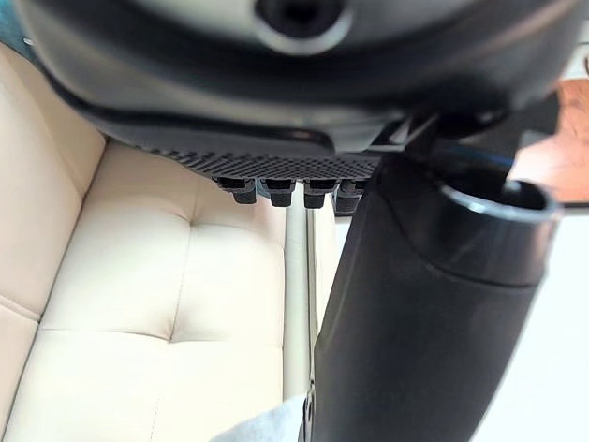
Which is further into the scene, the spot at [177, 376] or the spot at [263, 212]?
The spot at [263, 212].
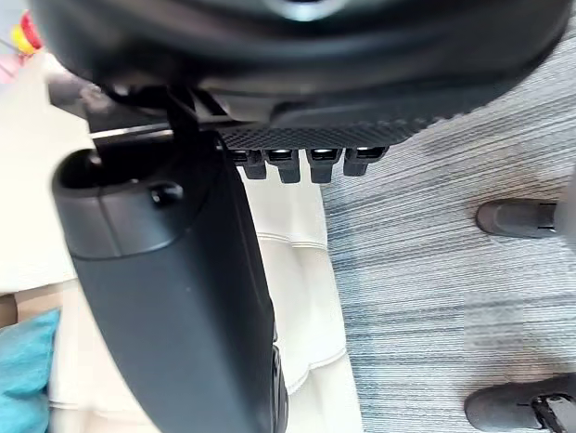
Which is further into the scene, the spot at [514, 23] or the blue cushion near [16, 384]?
The blue cushion near [16, 384].
